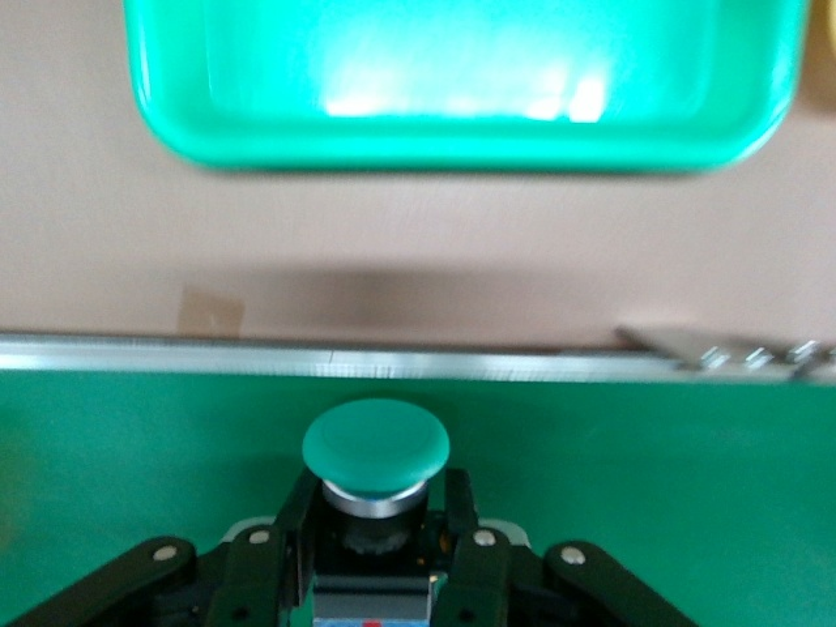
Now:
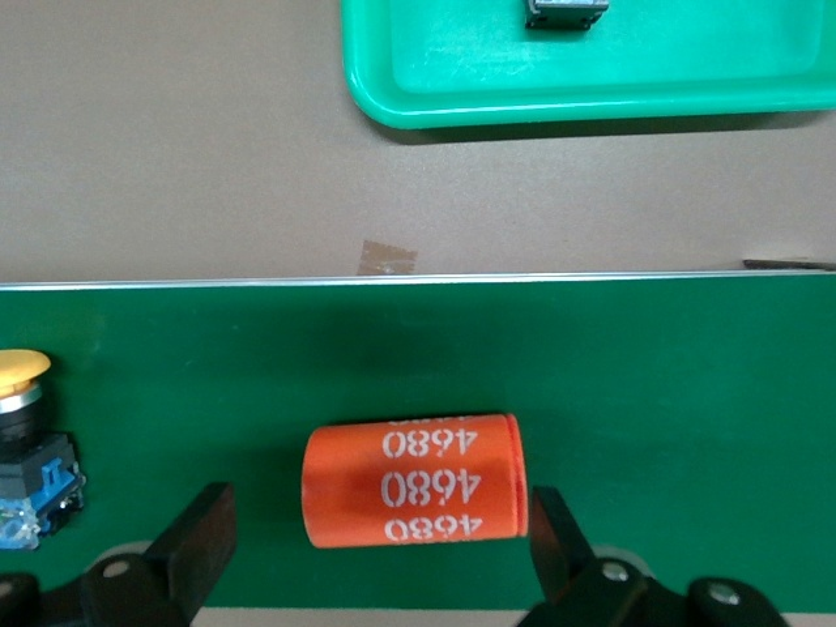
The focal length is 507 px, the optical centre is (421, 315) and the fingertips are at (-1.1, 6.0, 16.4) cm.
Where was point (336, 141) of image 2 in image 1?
[144, 171]
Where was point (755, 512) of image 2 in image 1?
out of view
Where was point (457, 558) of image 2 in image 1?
out of view
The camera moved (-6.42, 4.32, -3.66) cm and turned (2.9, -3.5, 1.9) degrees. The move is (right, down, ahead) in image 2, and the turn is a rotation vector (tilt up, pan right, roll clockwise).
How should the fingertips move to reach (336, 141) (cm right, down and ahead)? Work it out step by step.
In image 1: (144, 171)
Lens distortion: small
Without the rotation = (144, 171) rotated by (-2.9, 3.5, -1.9) degrees = (182, 211)
Shift in x = 182 - 336 = -154 px
Pixels from centre = 182 - 421 = -239 px
Depth = (focal length · move right - pixels from centre · move ahead) / shift = (507 · (-6.42) - (-239) · (-3.66)) / (-154) = (-3254.94 - 874.74) / (-154) = -4129.68 / (-154) = 26.8 cm
Right of the camera = (x - centre x) · depth / focal length = (336 - 421) · 26.8 / 507 = -4.5 cm
Down from the camera = (y - centre y) · depth / focal length = (141 - 315) · 26.8 / 507 = -9.2 cm
From the fingertips = (right, down, depth) - fingertips = (-4.5, -9.2, 26.8) - (-1.1, 6.0, 16.4) = (-3.4, -15.2, 10.4) cm
Between the fingers? no
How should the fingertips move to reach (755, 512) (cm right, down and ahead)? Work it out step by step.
In image 1: out of view, so can't triangulate
Estimated depth ≈ 21.4 cm
Right of the camera ≈ 14.3 cm
Down from the camera ≈ 8.4 cm
From the fingertips = (right, down, depth) - fingertips = (14.3, 8.4, 21.4) - (-1.1, 6.0, 16.4) = (15.4, 2.4, 5.0) cm
Between the fingers? no
